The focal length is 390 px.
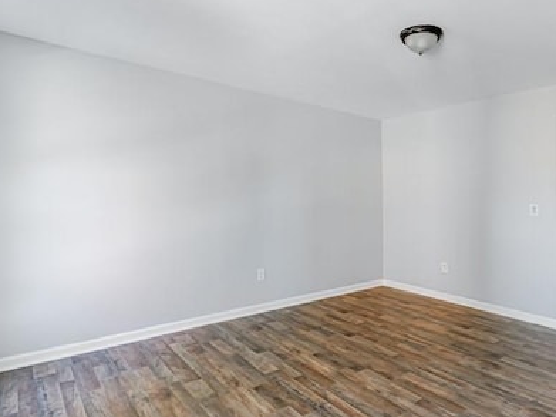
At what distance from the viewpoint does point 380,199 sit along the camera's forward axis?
553 centimetres

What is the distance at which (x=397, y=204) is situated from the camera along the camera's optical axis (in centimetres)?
533

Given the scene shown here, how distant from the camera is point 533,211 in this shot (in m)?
3.72

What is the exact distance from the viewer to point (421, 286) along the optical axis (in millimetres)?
4979

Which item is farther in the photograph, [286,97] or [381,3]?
[286,97]

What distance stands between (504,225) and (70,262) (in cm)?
420

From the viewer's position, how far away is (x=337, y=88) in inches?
162

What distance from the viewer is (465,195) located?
173 inches

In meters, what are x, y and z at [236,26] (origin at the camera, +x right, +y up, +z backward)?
(-0.27, 1.26, -2.72)

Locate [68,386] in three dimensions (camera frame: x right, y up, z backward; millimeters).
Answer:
(-1422, -1231, -3014)

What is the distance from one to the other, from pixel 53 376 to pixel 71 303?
562 millimetres

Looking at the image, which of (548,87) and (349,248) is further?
(349,248)

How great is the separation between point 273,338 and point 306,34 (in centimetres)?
263

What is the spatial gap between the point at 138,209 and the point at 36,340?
125 centimetres

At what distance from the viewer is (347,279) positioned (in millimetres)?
5199

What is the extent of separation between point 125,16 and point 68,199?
1576 mm

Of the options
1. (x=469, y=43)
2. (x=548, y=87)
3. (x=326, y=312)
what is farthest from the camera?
(x=326, y=312)

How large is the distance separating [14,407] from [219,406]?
128 cm

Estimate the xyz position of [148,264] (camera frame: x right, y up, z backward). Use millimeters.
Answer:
(-1154, -502, -3826)

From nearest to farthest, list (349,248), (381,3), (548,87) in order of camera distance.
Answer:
1. (381,3)
2. (548,87)
3. (349,248)

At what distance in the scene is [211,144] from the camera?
4144 mm

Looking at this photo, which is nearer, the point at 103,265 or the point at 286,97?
the point at 103,265

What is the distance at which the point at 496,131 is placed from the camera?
401 cm
